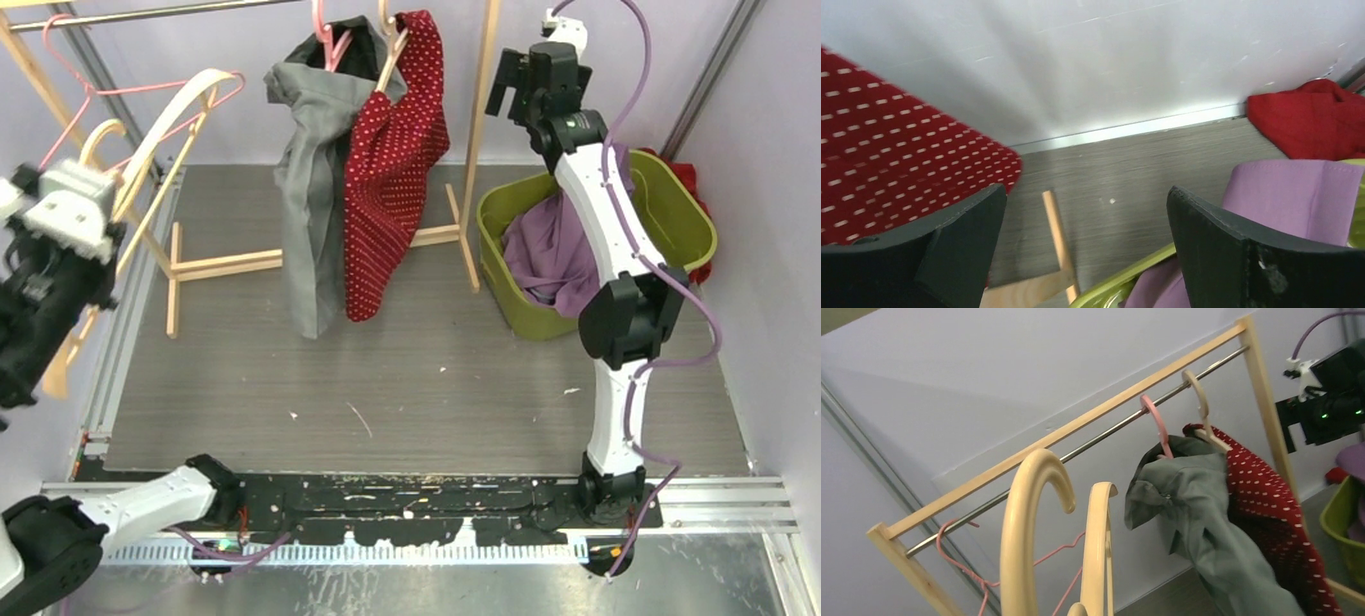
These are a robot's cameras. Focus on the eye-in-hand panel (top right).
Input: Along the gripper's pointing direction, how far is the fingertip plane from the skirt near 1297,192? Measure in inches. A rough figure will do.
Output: That'd be 2 inches.
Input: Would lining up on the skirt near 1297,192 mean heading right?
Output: yes
